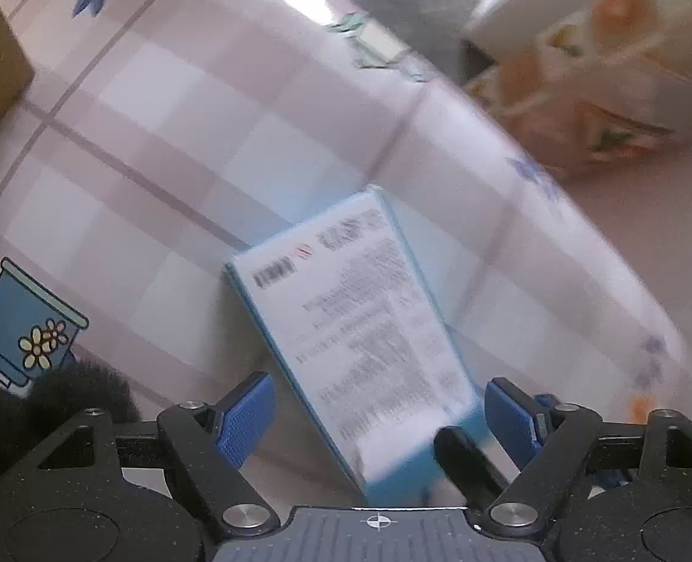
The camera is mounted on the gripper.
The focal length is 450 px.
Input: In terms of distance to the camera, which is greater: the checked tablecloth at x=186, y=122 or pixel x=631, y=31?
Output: Pixel x=631, y=31
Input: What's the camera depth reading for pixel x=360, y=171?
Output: 19.7 cm
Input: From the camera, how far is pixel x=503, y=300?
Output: 21.7 cm
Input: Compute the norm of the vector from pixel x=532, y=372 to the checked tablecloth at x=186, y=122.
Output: 20.7 cm
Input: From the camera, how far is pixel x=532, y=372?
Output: 22.1 cm
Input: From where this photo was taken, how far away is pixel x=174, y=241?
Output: 17.3 cm
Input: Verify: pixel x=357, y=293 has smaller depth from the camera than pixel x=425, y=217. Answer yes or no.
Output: Yes
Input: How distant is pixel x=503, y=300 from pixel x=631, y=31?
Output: 34.8 cm
